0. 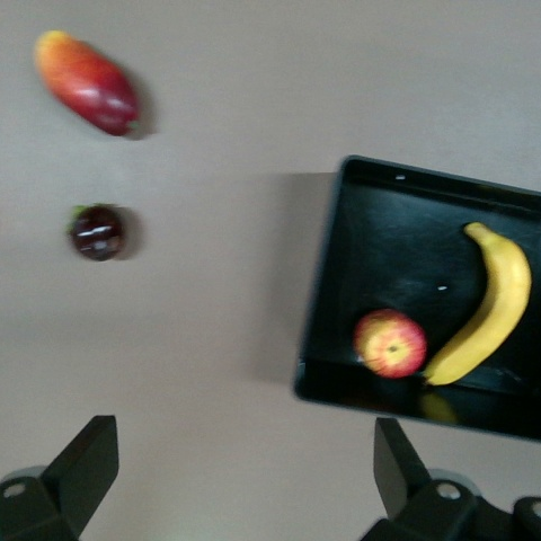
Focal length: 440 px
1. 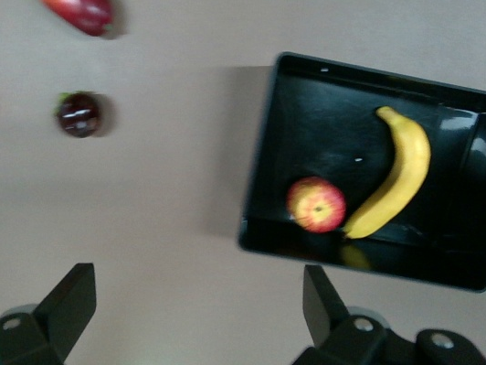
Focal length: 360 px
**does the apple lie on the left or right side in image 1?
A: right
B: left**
A

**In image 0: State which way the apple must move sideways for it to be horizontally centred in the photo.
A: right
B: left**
B

